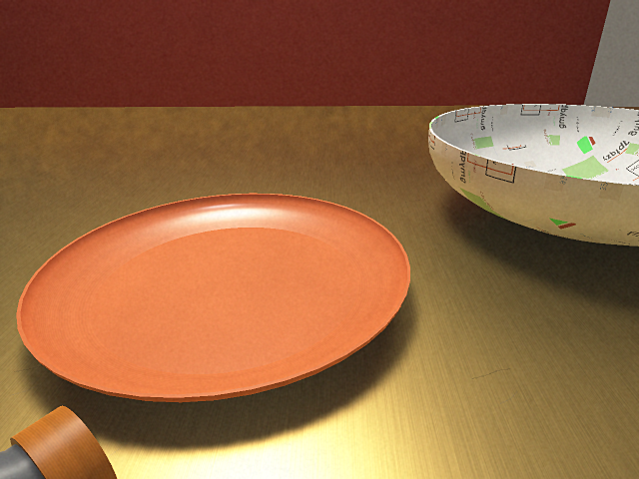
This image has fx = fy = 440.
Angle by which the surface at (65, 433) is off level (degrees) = 15
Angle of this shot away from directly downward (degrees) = 63
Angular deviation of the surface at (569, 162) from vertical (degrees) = 62
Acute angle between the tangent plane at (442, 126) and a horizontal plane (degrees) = 83
